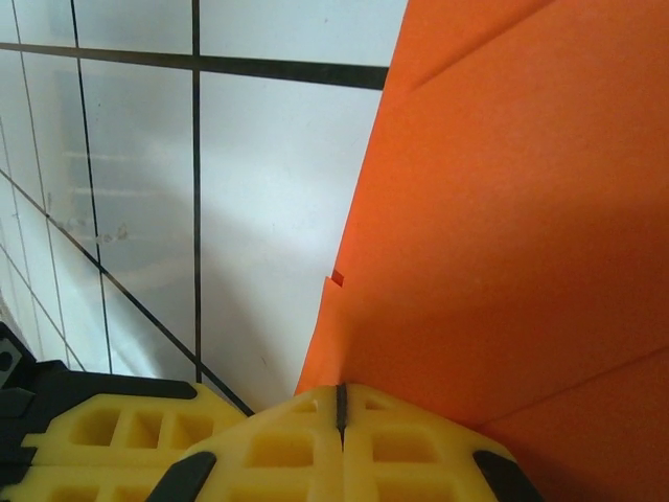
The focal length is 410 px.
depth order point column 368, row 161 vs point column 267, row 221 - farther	point column 267, row 221
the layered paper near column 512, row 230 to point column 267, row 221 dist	6.2 cm
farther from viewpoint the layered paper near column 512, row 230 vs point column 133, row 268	point column 133, row 268
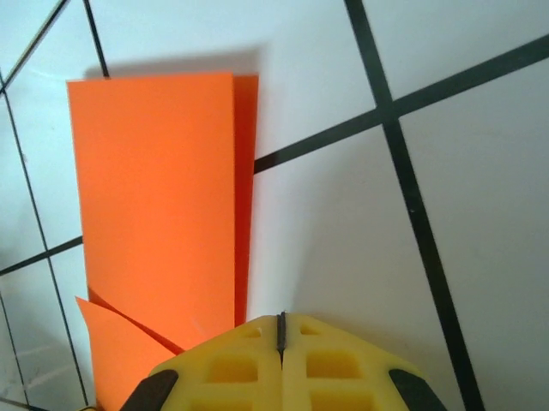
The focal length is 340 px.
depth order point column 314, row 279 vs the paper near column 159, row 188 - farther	the paper near column 159, row 188
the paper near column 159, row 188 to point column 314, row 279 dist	6.5 cm
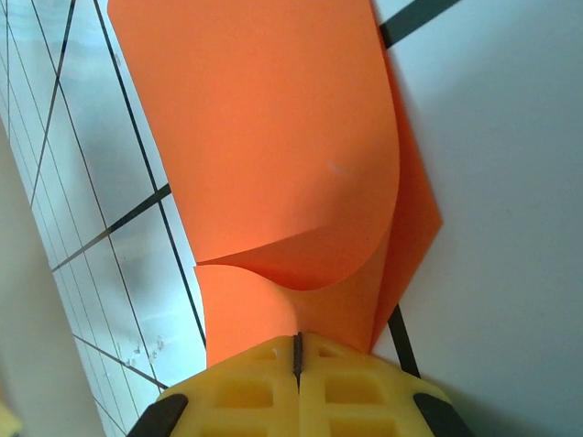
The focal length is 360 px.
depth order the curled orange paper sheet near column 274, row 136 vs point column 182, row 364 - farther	point column 182, row 364
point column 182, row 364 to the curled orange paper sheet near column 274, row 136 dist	14.0 cm
